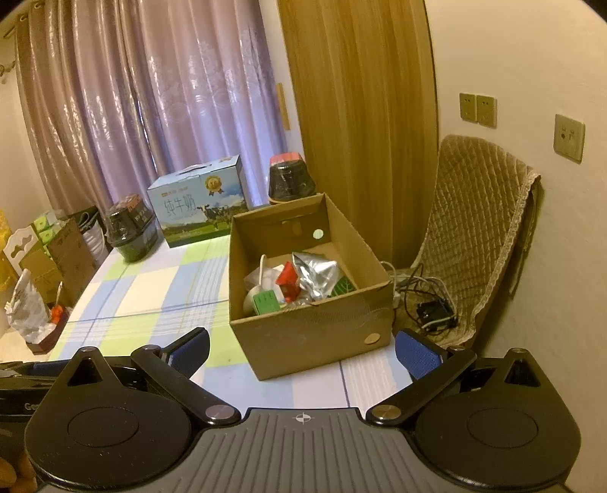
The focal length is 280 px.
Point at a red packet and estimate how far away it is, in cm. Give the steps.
Position in the image: (288, 279)
Endpoints: (282, 269), (295, 300)
Size in pixels = sqrt((295 - 282)**2 + (300 - 269)**2) = 34 px
Actual size ~ 6.1 cm
Depth = focal length * actual size / size in pixels = 280 * 6.1 / 34 = 50.2 cm
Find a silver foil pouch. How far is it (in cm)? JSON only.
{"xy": [316, 274], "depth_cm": 50.2}
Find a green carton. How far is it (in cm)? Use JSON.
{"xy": [265, 301], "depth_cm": 37.7}
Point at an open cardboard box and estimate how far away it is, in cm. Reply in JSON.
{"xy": [315, 337], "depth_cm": 37.2}
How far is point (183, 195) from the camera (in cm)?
72.9
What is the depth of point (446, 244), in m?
0.882
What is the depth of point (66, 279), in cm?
108.9
